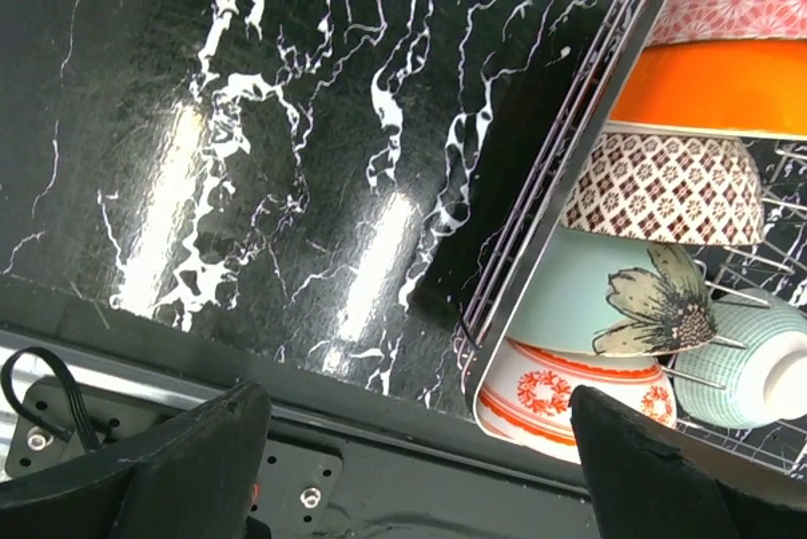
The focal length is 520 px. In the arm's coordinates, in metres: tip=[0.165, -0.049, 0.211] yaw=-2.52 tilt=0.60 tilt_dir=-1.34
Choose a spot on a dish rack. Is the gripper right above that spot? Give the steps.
Dish rack: pixel (803, 264)
Where the gripper would land: (345, 260)
Error right in the picture ≈ 0.382 m
Error up in the picture ≈ -0.016 m
Picture right, in the arm's axes = (cos(yaw), sin(yaw)) = (cos(-2.52), sin(-2.52)) = (-0.813, -0.582)
Picture up, in the arm's axes = (-sin(yaw), cos(yaw)) = (0.582, -0.813)
Move = error right × picture right + error up × picture up = 0.382 × (-0.813, -0.582) + (-0.016) × (0.582, -0.813) = (-0.320, -0.209) m
Target = tip + move = (0.165, -0.049) + (-0.320, -0.209) = (-0.155, -0.258) m
Length of the move = √((-0.320)² + (-0.209)²) = 0.382 m
Lined up (within 0.02 m)? 0.382 ≥ 0.02, so no
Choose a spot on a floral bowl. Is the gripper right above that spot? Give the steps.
Floral bowl: pixel (604, 294)
Where the gripper would land: (345, 260)
Error right in the picture ≈ 0.105 m
Error up in the picture ≈ 0.005 m (measured parallel to the ground, though from here the point appears below the landing spot)
Picture right, in the arm's axes = (cos(yaw), sin(yaw)) = (cos(-2.52), sin(-2.52)) = (-0.813, -0.582)
Picture up, in the arm's axes = (-sin(yaw), cos(yaw)) = (0.582, -0.813)
Move = error right × picture right + error up × picture up = 0.105 × (-0.813, -0.582) + 0.005 × (0.582, -0.813) = (-0.082, -0.065) m
Target = tip + move = (0.165, -0.049) + (-0.082, -0.065) = (0.083, -0.114) m
Length of the move = √((-0.082)² + (-0.065)²) = 0.105 m
Lined up (within 0.02 m)? 0.105 ≥ 0.02, so no
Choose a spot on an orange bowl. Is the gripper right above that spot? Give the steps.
Orange bowl: pixel (735, 87)
Where the gripper would land: (345, 260)
Error right in the picture ≈ 0.158 m
Error up in the picture ≈ 0.096 m
Picture right, in the arm's axes = (cos(yaw), sin(yaw)) = (cos(-2.52), sin(-2.52)) = (-0.813, -0.582)
Picture up, in the arm's axes = (-sin(yaw), cos(yaw)) = (0.582, -0.813)
Move = error right × picture right + error up × picture up = 0.158 × (-0.813, -0.582) + 0.096 × (0.582, -0.813) = (-0.073, -0.170) m
Target = tip + move = (0.165, -0.049) + (-0.073, -0.170) = (0.092, -0.219) m
Length of the move = √((-0.073)² + (-0.170)²) = 0.185 m
Lined up (within 0.02 m)? 0.185 ≥ 0.02, so no
